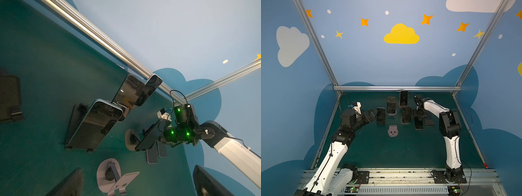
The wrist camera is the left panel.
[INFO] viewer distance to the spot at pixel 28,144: 24 cm
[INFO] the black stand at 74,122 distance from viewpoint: 31 cm
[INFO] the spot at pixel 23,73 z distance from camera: 29 cm
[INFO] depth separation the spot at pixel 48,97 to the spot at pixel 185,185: 25 cm
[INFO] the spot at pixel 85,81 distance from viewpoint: 40 cm
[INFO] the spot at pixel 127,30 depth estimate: 46 cm
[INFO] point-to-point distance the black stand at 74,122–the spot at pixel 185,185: 66 cm
